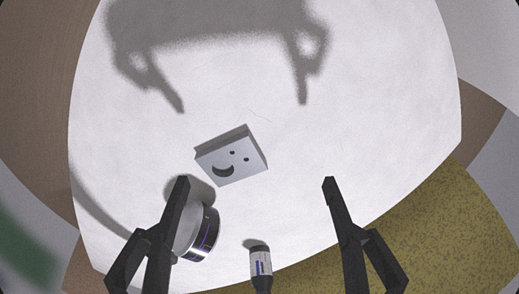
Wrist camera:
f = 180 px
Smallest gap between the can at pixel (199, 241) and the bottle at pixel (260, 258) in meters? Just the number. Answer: 0.145
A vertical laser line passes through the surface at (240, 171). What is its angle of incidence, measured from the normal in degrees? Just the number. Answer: 0
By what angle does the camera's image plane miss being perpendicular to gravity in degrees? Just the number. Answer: 36
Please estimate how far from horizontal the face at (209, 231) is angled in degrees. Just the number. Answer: 69
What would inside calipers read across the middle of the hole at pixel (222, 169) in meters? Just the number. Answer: 0.025
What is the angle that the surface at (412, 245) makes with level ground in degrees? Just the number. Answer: 90
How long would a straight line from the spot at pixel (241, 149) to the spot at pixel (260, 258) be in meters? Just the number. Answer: 0.261
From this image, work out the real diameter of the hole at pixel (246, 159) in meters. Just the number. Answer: 0.006
